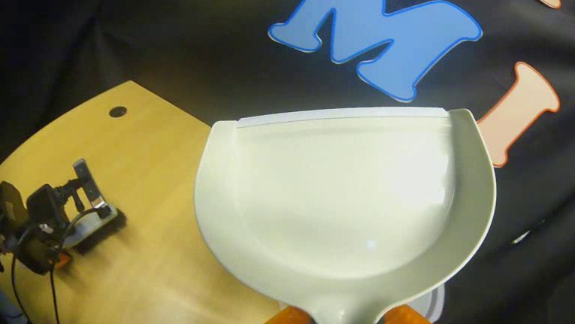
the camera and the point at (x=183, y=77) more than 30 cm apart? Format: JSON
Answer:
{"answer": true}
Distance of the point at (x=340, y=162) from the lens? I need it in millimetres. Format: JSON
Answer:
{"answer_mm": 145}
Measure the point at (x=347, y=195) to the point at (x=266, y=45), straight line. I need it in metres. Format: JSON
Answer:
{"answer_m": 0.435}
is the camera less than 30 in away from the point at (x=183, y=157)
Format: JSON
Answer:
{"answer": true}
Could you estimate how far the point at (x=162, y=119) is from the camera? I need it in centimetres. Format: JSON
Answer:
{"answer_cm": 63.3}
